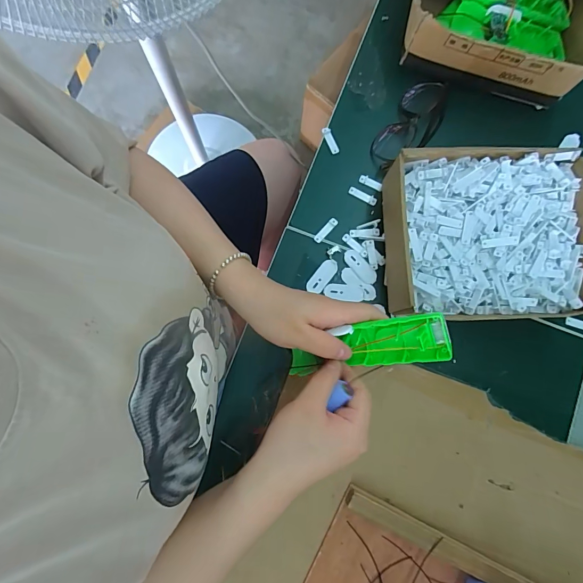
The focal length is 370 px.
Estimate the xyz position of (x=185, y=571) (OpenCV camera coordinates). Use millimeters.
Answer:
(-82, 216, 281)

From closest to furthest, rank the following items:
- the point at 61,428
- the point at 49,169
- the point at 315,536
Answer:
1. the point at 61,428
2. the point at 49,169
3. the point at 315,536

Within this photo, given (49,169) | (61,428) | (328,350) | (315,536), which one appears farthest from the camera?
(315,536)

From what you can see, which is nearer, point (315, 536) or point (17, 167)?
point (17, 167)

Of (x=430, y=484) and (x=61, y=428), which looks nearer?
(x=61, y=428)

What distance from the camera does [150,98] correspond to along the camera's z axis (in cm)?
128.1

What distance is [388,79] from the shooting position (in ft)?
1.595

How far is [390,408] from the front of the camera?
0.427 m

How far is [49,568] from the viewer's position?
0.175 metres

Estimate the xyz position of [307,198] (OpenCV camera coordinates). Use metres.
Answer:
(0.020, -0.120, 0.473)

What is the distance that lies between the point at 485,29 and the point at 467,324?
0.345 m

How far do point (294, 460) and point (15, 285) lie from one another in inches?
8.65

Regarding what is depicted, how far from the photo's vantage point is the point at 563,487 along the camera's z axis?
0.410m

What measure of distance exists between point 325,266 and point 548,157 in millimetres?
271

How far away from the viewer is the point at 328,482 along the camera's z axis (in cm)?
41.2

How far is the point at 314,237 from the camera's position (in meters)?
0.460

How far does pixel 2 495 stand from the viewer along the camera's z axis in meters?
0.161

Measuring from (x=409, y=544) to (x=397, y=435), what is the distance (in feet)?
0.354

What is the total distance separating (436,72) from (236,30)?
1094 millimetres

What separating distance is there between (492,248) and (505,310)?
7.1 cm

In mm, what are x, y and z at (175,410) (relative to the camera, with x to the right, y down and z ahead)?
(-83, 85, 262)

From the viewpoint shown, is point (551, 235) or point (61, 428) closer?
point (61, 428)

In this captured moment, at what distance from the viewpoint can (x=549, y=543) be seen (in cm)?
40.2
